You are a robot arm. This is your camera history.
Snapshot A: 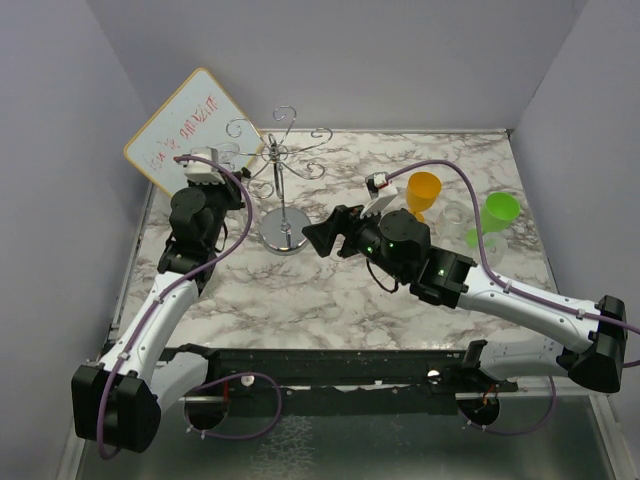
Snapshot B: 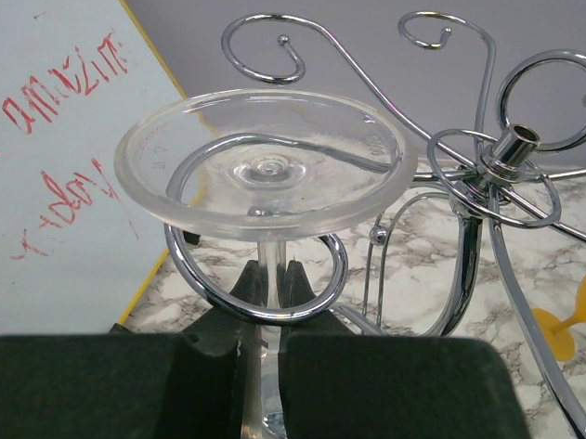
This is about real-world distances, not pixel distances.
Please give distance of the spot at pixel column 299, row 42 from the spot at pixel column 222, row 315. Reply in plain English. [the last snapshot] The distance is about 48.6cm.
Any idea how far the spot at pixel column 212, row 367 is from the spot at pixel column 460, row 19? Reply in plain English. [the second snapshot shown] 58.6cm or so.
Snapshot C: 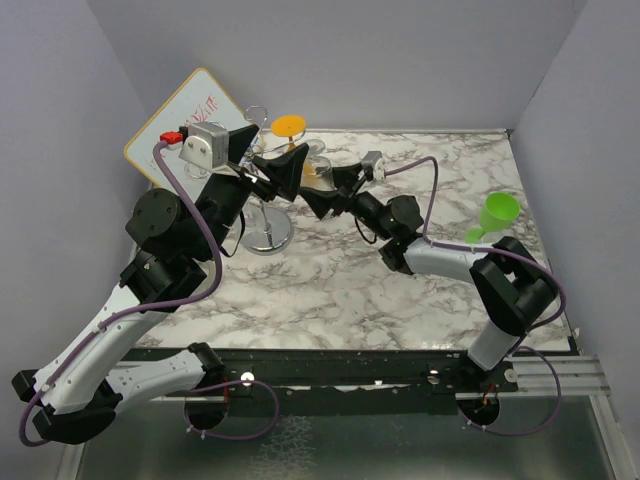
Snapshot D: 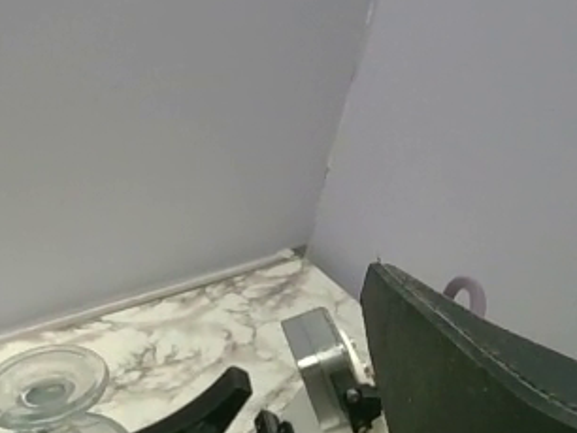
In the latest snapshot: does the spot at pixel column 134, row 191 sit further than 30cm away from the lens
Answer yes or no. Yes
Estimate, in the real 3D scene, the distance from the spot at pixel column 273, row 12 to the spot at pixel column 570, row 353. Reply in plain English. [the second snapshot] They're about 59.7cm apart.
